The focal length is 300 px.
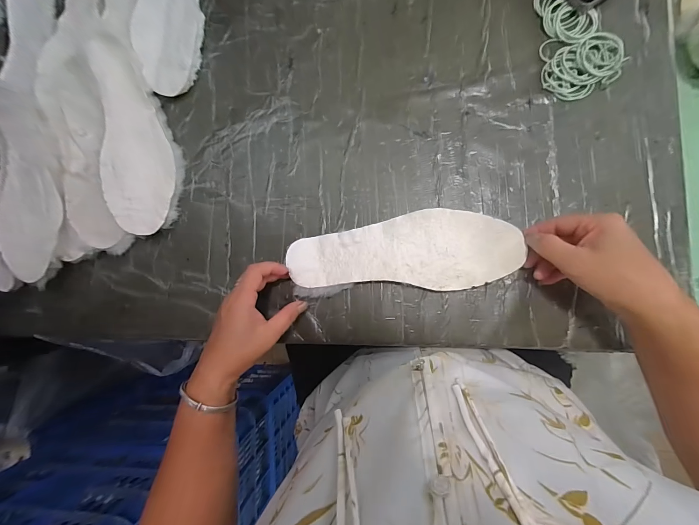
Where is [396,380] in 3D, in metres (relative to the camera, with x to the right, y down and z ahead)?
(0.042, 0.103, 0.259)

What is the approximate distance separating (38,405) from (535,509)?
98.8 centimetres

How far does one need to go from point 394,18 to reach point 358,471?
0.506 metres

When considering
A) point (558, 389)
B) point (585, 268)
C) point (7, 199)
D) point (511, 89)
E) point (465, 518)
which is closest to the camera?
point (465, 518)

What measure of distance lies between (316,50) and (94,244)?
40.1 centimetres

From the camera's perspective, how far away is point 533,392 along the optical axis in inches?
12.07

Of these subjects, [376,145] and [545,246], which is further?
[376,145]

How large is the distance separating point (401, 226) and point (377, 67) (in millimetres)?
217

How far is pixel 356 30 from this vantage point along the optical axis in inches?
15.65

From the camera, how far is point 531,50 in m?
0.354

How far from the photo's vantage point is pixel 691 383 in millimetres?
237

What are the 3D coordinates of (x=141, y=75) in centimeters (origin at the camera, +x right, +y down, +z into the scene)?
(-29.2, -26.3, 41.6)

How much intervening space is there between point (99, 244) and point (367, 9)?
1.581 feet

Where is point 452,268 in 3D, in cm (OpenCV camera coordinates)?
(11.9, 0.7, 34.3)

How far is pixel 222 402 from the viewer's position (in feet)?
0.983

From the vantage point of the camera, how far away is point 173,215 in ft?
1.356

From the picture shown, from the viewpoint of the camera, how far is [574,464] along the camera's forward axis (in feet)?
0.575

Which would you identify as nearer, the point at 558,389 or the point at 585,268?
the point at 585,268

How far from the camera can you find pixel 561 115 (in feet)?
1.126

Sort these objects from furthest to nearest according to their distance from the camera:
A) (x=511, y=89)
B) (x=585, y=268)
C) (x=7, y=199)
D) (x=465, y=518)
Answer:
1. (x=7, y=199)
2. (x=511, y=89)
3. (x=585, y=268)
4. (x=465, y=518)

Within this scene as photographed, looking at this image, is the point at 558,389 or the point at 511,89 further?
the point at 511,89

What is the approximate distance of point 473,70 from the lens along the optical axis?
1.200 ft

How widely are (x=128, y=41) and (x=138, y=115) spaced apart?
0.330 feet
